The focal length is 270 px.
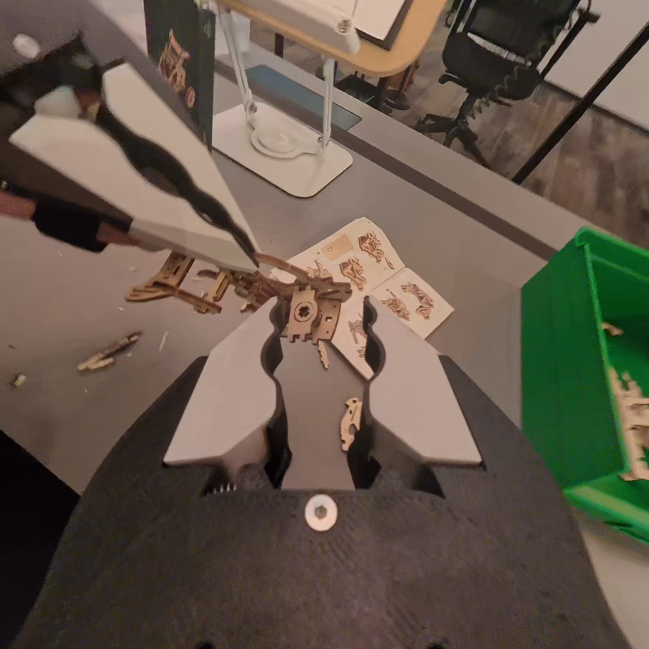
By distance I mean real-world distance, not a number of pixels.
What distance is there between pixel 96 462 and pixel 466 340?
1.264 ft

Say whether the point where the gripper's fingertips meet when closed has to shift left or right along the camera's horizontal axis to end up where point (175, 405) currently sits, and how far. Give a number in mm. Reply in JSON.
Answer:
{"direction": "left", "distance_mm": 41}

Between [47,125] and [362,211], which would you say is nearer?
[47,125]

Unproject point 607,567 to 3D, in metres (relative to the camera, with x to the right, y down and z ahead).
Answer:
(0.253, 0.217, 0.243)

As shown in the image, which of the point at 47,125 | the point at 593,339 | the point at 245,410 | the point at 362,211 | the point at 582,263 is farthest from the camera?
the point at 362,211

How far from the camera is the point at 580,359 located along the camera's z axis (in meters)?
0.250

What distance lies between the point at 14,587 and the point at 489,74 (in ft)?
6.984

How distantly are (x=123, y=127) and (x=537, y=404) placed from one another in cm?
39.0

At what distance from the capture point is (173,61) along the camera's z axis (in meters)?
0.316

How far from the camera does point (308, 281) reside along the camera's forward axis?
163mm

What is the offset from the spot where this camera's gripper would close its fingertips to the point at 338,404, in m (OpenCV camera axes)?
(0.013, 0.094, 0.117)

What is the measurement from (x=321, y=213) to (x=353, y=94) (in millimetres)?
2039

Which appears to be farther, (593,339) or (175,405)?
(593,339)

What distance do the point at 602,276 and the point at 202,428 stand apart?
495 millimetres

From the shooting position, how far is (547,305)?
32.8cm

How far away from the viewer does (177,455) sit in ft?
0.204

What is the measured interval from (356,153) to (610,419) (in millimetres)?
502

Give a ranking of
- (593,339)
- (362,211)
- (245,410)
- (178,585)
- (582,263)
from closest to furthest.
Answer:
1. (178,585)
2. (245,410)
3. (593,339)
4. (582,263)
5. (362,211)

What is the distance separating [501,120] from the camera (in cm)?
245.9

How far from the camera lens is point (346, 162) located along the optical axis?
1.535ft

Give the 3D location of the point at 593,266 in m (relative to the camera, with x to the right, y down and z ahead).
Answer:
(0.346, -0.074, 0.350)

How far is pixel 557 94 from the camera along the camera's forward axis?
3121 millimetres

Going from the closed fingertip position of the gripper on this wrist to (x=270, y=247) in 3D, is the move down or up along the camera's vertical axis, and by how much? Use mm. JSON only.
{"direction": "up", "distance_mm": 84}

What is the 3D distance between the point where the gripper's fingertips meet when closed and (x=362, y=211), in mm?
315

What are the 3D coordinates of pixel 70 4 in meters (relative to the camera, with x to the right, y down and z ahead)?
(-0.100, -0.125, 0.107)

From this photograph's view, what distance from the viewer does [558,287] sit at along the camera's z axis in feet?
1.048

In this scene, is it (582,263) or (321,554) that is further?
(582,263)
